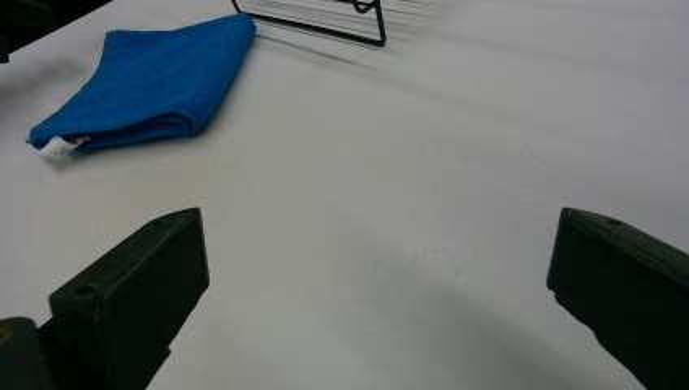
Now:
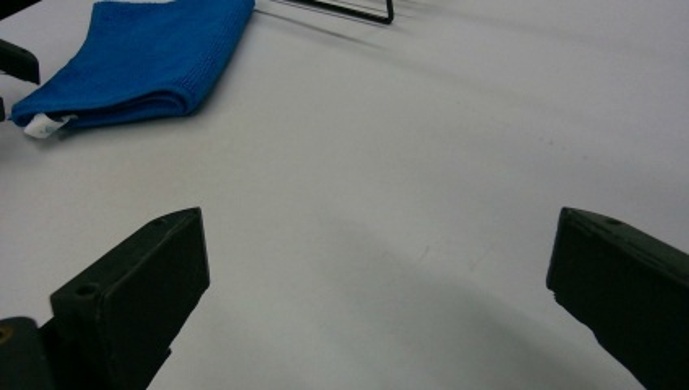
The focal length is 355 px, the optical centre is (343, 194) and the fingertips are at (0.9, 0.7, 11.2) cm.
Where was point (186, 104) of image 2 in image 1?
[191, 125]
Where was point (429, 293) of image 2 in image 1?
[418, 298]
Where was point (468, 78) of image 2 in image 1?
[456, 96]
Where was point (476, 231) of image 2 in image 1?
[463, 239]
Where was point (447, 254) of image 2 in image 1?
[435, 261]
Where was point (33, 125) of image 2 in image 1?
[49, 148]
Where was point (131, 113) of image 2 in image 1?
[140, 134]
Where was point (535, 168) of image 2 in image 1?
[518, 179]
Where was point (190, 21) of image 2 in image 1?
[196, 47]
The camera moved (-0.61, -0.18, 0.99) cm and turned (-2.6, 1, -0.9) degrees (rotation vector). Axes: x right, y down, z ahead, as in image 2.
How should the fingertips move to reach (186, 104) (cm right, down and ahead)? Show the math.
Match in image 1: (191, 125)
Lens distortion: small
Corrected for the turn = (191, 125) rotated by (2.6, -1, 0.9) degrees = (183, 105)
Parallax in x = 183 - 186 = -3 px, too small to triangulate
Depth ≈ 23.0 cm
Right of the camera = (x - centre x) · depth / focal length = (186 - 343) · 23.0 / 355 = -10.2 cm
Down from the camera = (y - centre y) · depth / focal length = (104 - 194) · 23.0 / 355 = -5.8 cm
Offset = (right, down, depth) - fingertips = (-10.2, -5.8, 23.0) - (0.9, 0.7, 11.2) = (-11.1, -6.5, 11.8) cm
Between the fingers? no
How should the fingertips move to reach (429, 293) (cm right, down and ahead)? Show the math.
Match in image 1: (418, 298)
Lens distortion: small
Corrected for the turn = (418, 298) rotated by (2.6, -1, 0.9) degrees = (409, 281)
Parallax in x = 409 - 429 = -20 px
Pixels from centre = 409 - 343 = 66 px
Depth = (focal length · move right - pixels from centre · move ahead) / parallax = (355 · (-0.61) - 66 · 0.99) / (-20) = (-216.55 - 65.34) / (-20) = -281.89 / (-20) = 14.1 cm
Right of the camera = (x - centre x) · depth / focal length = (429 - 343) · 14.1 / 355 = 3.4 cm
Down from the camera = (y - centre y) · depth / focal length = (293 - 194) · 14.1 / 355 = 3.9 cm
Offset = (right, down, depth) - fingertips = (3.4, 3.9, 14.1) - (0.9, 0.7, 11.2) = (2.5, 3.2, 2.9) cm
Between the fingers? no
